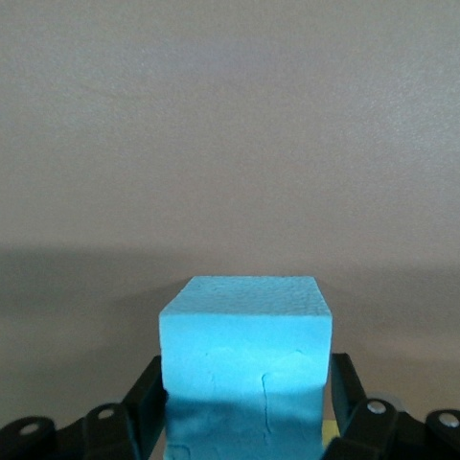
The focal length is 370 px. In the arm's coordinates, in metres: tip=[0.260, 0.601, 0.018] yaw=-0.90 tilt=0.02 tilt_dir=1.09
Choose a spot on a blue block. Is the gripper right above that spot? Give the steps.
Blue block: at (246, 339)
Going straight down, the gripper lands at: (252, 366)
Error right in the image: about 0.001 m
Error up in the image: about 0.027 m
Image right, in the arm's axes = (cos(yaw), sin(yaw)) = (cos(-0.90), sin(-0.90)) = (0.622, -0.783)
Image up, in the arm's axes = (-sin(yaw), cos(yaw)) = (0.783, 0.622)
Move = error right * image right + error up * image up = 0.001 * (0.622, -0.783) + 0.027 * (0.783, 0.622) = (0.022, 0.016) m
New position = tip + move = (0.260, 0.601) + (0.022, 0.016) = (0.282, 0.617) m
Length of the move = sqrt(0.022^2 + 0.016^2) = 0.027 m
Lined up (within 0.02 m)? 0.027 >= 0.02, so no
